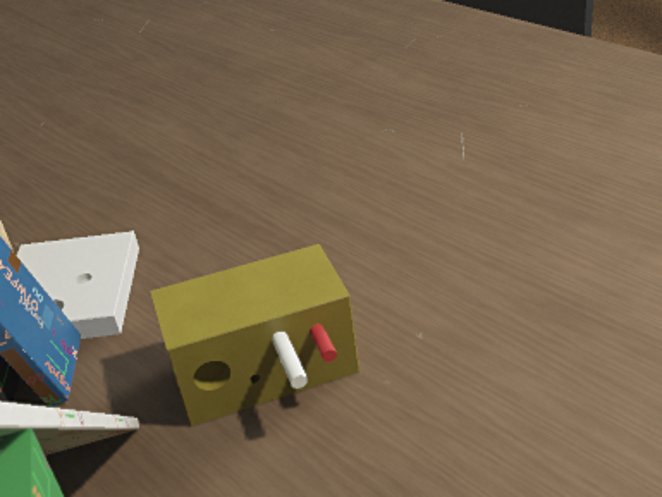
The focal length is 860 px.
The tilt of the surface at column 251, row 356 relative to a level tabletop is 90°.
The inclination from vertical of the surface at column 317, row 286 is 90°.
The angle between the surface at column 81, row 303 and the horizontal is 0°.
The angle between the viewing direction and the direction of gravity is 56°.
